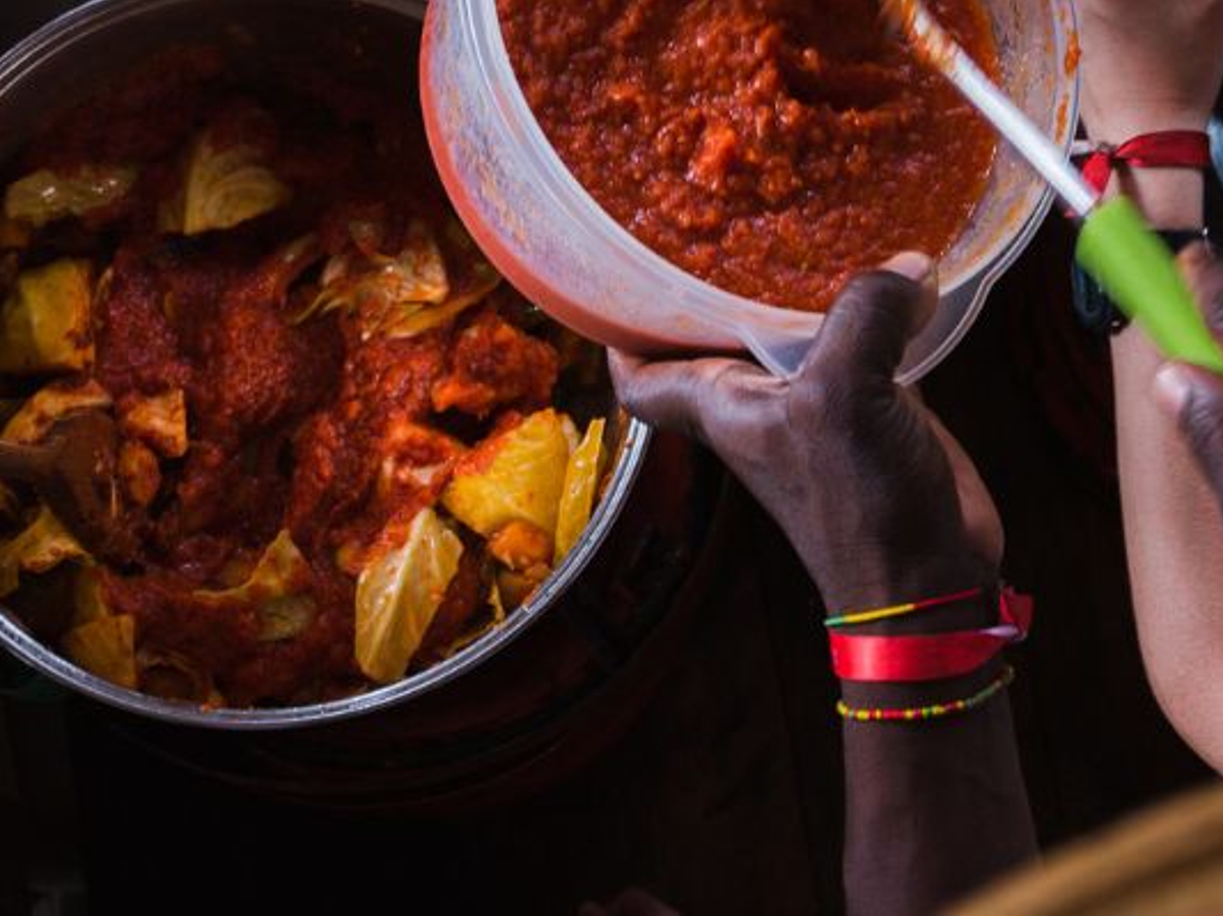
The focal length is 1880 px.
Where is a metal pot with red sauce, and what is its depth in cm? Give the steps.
Position in the image: (258, 393)
Opposite edges: (53, 120), (457, 650)
Apparent size = sqrt((457 - 53)**2 + (650 - 120)**2) = 666 px
Real size ~ 27.1 cm
Depth = focal length * real size / apparent size = 1880 * 27.1 / 666 = 76.5 cm
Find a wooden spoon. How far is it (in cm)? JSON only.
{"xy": [24, 467], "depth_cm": 67.7}
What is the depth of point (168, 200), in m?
0.78
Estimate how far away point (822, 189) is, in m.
0.66
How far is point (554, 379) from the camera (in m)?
0.78
